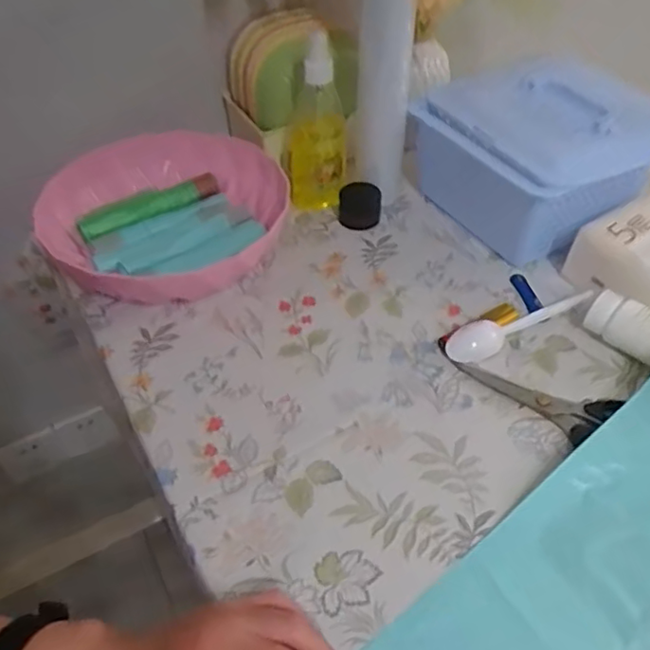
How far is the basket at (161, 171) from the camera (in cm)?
64.0
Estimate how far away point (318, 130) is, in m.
0.630
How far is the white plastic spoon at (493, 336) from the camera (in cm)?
55.7
